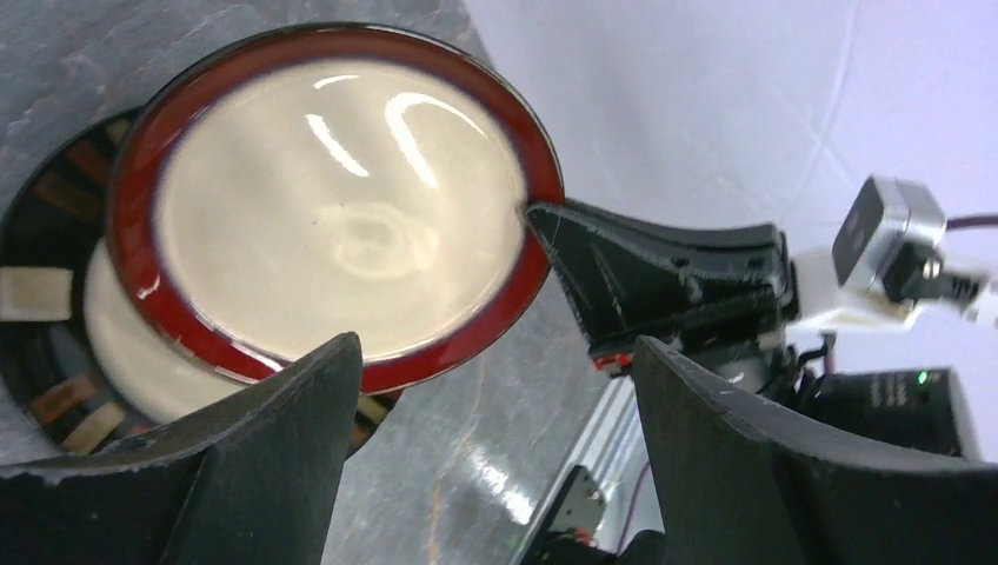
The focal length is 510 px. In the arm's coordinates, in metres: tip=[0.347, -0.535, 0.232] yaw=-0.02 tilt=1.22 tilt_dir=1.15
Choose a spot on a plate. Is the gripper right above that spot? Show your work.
Plate: pixel (338, 161)
Going straight down, the gripper lands at: (235, 359)
Error right in the image: about -0.003 m
Error up in the image: about 0.085 m
Image right, in the arm's axes = (cos(yaw), sin(yaw)) = (cos(-0.02), sin(-0.02)) = (1.000, -0.020)
Image up, in the arm's axes = (-sin(yaw), cos(yaw)) = (0.020, 1.000)
Move = error right * image right + error up * image up = -0.003 * (1.000, -0.020) + 0.085 * (0.020, 1.000) = (-0.001, 0.085) m
New position = tip + move = (0.347, -0.535) + (-0.001, 0.085) = (0.346, -0.450) m
Length of the move = sqrt((-0.001)^2 + 0.085^2) = 0.085 m
Lined up (within 0.02 m)? 0.085 >= 0.02, so no
